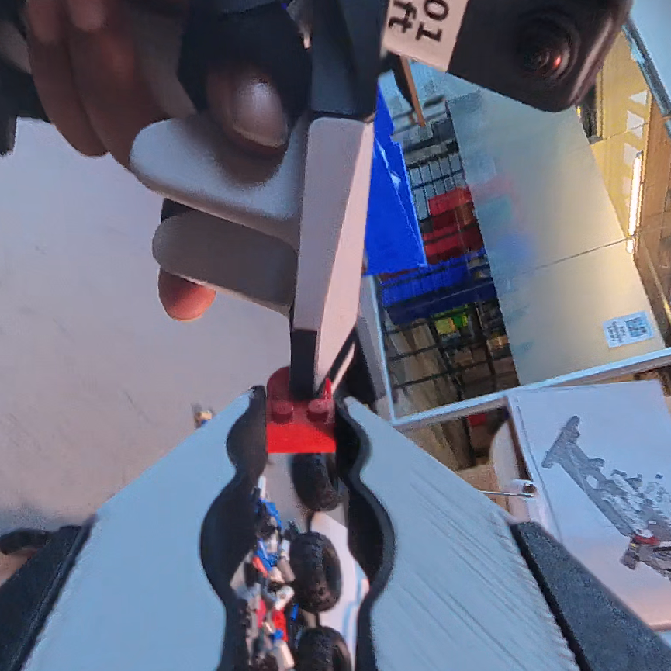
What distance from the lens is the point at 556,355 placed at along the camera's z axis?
446.5 cm

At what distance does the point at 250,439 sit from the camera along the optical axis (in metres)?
0.12

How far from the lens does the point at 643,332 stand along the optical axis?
433.5 centimetres

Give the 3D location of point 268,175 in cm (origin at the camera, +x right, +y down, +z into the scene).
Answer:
(-1.7, -3.6, 16.3)

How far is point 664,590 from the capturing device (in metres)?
0.41

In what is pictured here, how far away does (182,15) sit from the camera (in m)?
0.20

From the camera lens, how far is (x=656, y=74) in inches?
206.10

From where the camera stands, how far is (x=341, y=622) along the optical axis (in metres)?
0.45

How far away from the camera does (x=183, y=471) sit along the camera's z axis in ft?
0.34

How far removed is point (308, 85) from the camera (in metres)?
0.17
